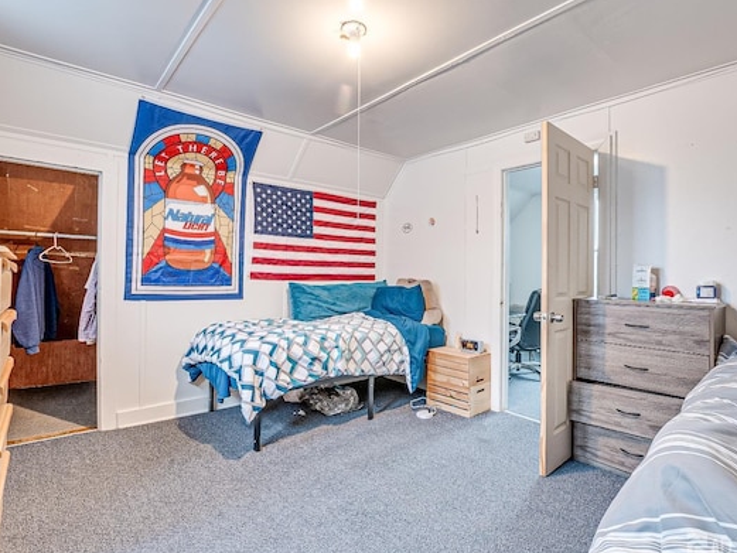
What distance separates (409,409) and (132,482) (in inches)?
85.0

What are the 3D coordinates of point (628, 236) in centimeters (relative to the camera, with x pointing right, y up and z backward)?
(190, 29, -291)

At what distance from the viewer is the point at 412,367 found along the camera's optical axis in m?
3.67

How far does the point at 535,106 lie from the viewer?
313 centimetres

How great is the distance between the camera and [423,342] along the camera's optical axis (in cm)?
375

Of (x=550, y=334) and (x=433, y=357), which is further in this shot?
(x=433, y=357)

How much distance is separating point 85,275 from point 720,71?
607 cm

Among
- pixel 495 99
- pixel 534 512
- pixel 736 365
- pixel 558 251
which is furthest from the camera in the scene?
pixel 495 99

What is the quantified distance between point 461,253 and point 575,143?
5.29 ft

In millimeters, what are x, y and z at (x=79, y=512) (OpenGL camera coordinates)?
(-1452, -1190, -2134)

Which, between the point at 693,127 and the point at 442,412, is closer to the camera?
the point at 693,127

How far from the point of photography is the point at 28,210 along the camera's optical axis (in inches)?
174

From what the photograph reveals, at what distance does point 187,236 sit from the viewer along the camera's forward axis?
3558 millimetres

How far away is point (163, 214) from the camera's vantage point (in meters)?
3.46

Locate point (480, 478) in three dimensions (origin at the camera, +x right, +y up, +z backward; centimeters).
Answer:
(67, -121, -244)

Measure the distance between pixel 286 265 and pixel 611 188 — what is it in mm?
2968

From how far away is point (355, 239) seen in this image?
4733 mm

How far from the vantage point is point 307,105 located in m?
3.24

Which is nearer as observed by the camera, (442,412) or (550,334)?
(550,334)

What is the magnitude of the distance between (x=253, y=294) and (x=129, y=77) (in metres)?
1.99

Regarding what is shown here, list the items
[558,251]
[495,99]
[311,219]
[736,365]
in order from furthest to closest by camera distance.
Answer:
[311,219] > [495,99] > [558,251] > [736,365]

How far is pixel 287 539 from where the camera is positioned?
191cm

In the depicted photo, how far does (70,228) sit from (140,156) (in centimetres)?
199
